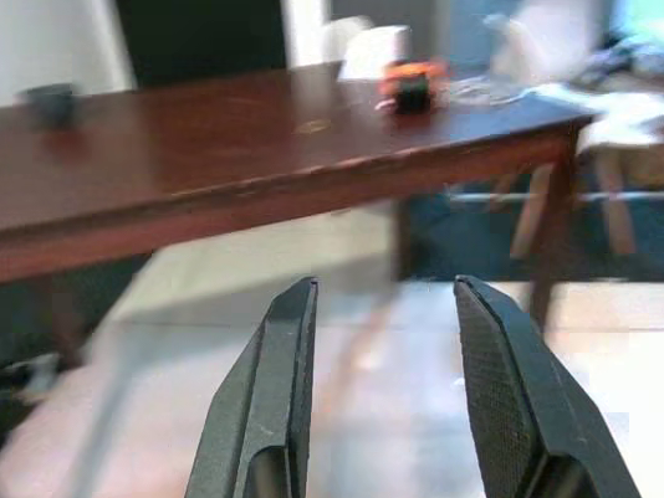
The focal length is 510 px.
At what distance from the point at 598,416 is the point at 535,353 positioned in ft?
0.041

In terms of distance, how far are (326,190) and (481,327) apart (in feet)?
1.811

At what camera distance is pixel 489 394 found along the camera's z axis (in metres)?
0.087

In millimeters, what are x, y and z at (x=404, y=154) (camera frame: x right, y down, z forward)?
(95, -123, 650)

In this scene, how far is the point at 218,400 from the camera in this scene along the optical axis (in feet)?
0.259

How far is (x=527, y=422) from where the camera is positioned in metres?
0.071

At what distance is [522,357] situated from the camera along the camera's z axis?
80mm

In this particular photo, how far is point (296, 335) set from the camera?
9.0 centimetres

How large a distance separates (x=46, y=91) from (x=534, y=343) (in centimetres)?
100.6

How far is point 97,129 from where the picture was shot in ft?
2.802

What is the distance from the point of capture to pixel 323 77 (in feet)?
3.471

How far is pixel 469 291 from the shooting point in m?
0.103

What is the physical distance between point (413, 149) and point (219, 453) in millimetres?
620

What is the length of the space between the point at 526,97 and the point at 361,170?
1.291 ft

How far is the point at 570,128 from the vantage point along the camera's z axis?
732 mm

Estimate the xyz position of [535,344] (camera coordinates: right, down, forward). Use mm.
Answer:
(34, 16, 84)

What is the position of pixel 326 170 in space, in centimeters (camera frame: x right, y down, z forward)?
(-0.7, -9.8, 62.2)

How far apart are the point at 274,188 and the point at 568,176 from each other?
0.470m
